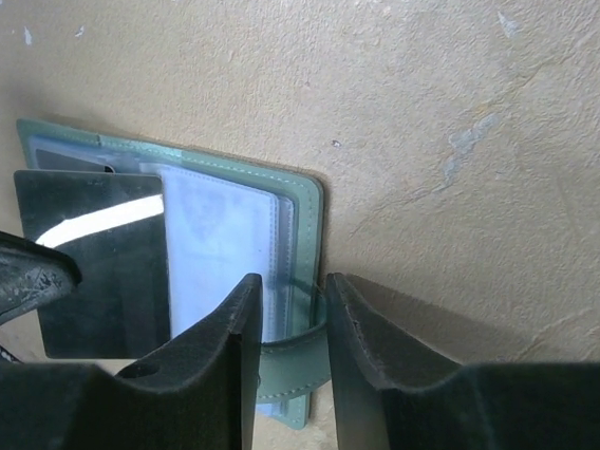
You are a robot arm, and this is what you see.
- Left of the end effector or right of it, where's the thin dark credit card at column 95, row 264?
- left
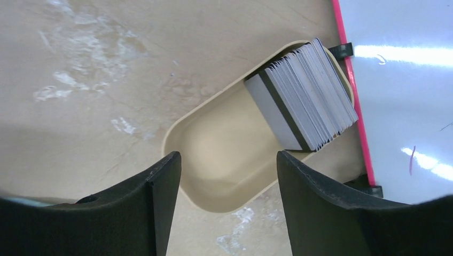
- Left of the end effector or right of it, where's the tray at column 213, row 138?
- left
